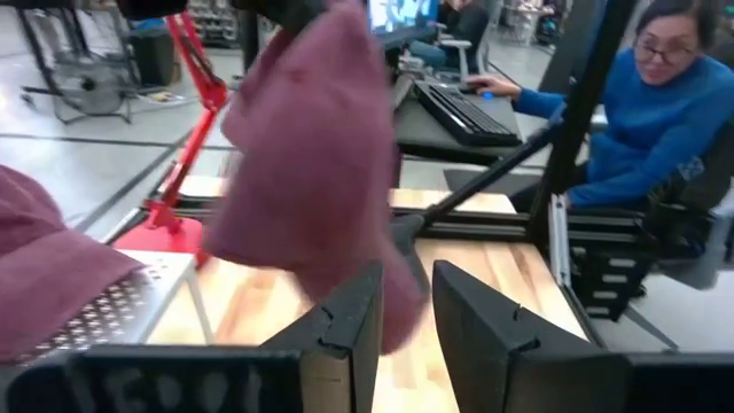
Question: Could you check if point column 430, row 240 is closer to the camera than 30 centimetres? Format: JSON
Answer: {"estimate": false}

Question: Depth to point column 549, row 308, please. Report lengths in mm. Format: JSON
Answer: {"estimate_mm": 554}

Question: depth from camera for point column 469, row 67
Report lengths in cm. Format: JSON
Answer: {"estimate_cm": 335.4}

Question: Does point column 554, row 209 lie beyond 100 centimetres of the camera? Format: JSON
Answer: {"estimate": false}

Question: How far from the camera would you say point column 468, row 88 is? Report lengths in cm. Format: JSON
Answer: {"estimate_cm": 129.9}

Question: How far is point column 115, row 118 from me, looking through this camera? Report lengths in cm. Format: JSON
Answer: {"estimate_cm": 327.4}

